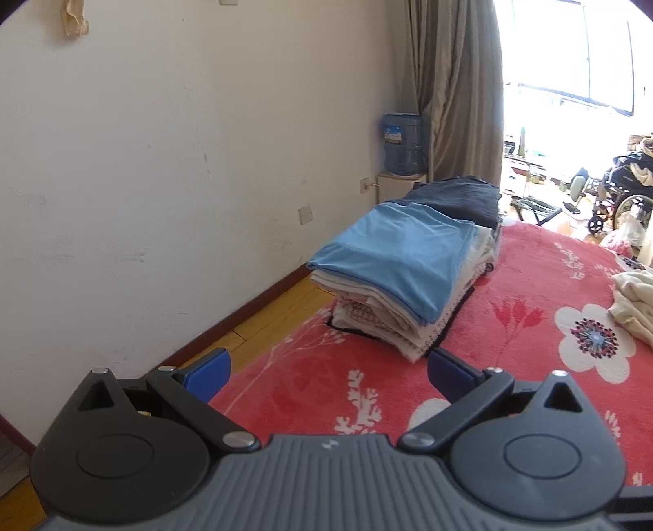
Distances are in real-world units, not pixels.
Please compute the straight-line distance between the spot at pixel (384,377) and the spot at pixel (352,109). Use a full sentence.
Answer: The 3D distance between the spot at pixel (384,377) and the spot at pixel (352,109) comes to 4.9 feet.
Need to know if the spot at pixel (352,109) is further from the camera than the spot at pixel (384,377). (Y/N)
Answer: Y
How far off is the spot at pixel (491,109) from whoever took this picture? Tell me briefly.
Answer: The spot at pixel (491,109) sits 4.7 feet from the camera.
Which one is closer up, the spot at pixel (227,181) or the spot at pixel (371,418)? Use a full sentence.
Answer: The spot at pixel (227,181) and the spot at pixel (371,418) differ in depth, and the closer of them is the spot at pixel (371,418).
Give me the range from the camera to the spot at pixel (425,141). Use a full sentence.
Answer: Looking through the camera, the spot at pixel (425,141) is about 5.7 feet away.
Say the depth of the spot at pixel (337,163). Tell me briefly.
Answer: The depth of the spot at pixel (337,163) is 5.1 feet.
